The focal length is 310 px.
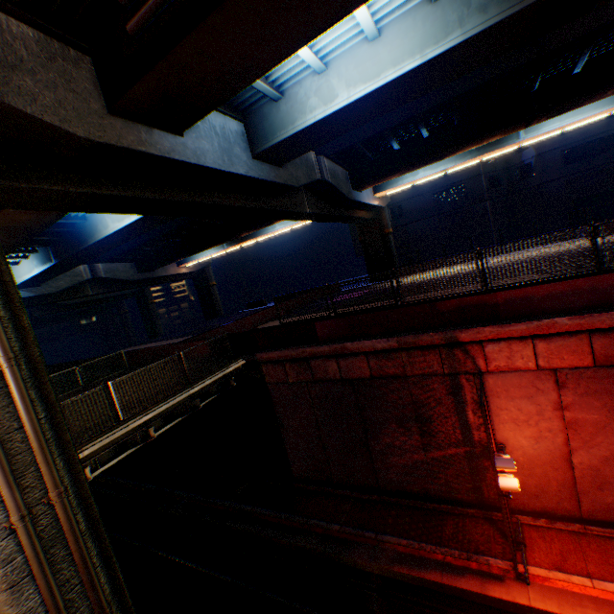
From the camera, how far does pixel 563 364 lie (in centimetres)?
822

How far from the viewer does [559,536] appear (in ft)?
28.8

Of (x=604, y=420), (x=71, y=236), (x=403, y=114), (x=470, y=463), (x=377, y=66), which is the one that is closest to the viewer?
(x=604, y=420)

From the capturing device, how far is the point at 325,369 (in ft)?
38.7

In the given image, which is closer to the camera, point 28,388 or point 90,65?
point 28,388

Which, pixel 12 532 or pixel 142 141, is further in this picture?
pixel 142 141

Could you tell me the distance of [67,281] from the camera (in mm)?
28594

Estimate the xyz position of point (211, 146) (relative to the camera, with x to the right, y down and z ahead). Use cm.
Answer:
(-311, -523, 1000)

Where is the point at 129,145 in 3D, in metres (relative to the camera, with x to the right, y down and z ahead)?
(-4.35, -3.95, 7.50)

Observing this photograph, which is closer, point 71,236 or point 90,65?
point 90,65

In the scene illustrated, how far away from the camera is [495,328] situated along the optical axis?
8.64 m

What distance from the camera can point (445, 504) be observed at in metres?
10.6

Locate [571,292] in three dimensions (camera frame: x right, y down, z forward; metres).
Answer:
(6.87, -0.39, 7.98)

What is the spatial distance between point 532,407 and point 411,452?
4.18 meters

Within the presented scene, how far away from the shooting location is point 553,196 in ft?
107

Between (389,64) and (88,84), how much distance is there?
794cm

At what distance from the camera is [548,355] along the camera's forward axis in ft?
27.4

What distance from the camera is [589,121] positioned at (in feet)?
64.8

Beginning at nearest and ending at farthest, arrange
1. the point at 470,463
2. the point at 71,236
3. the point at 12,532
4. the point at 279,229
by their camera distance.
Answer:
the point at 12,532, the point at 470,463, the point at 71,236, the point at 279,229

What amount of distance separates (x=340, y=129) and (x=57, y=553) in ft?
45.6

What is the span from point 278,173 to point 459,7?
7707 mm

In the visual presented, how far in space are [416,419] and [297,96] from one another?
11817mm

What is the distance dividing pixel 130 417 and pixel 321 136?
1167cm
